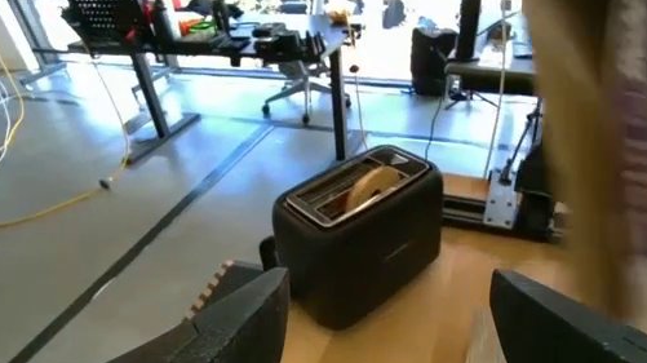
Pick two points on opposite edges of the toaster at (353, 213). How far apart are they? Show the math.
Physical span ~ 20.8 cm
Edge pixels: (325, 171), (402, 287)
Span in the image = sqrt((402 - 325)**2 + (287 - 171)**2) = 139 px
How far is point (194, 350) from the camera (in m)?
0.06
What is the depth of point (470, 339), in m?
0.58
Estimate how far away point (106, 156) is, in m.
2.75
